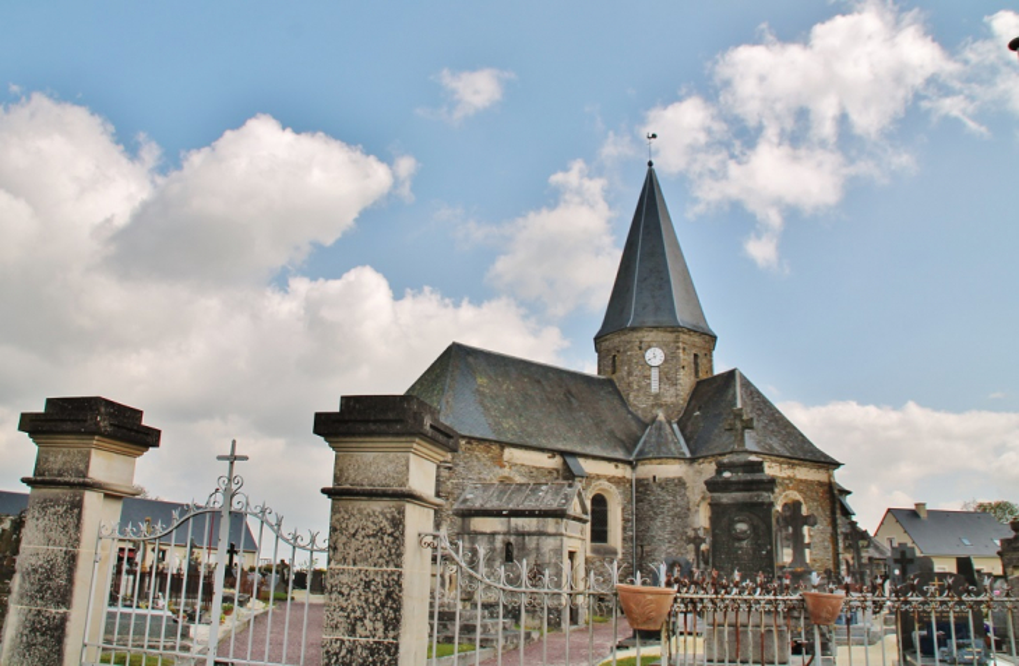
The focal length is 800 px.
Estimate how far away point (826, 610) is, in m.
6.715
